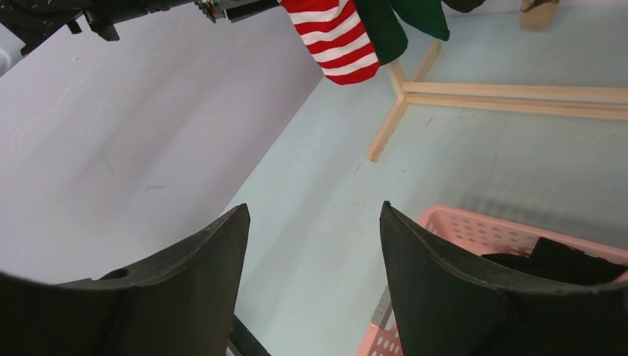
[request] Depth estimate for pixel column 133, row 80, please. Measure in centimetres. Number only.
[reply] 56.6
[request] Which is closer: pixel column 586, row 130, pixel column 465, row 256?
[reply] pixel column 465, row 256
[request] Give me the depth of pixel column 343, row 342. Measure in centimetres. Number only.
[reply] 40.6
[request] Find the depth of pixel column 550, row 62. Measure in centimetres. Number only.
[reply] 47.6
[request] From the camera's point of view, which is nearer: pixel column 444, row 318 or pixel column 256, row 55?
[reply] pixel column 444, row 318
[request] How far is pixel column 343, row 342 away from pixel column 256, row 55 (centimetres)? Number only.
[reply] 59.4
[request] Taking depth into account, what's the distance between pixel column 133, row 80 and pixel column 465, row 256 (centimetres)? Number only.
[reply] 63.4
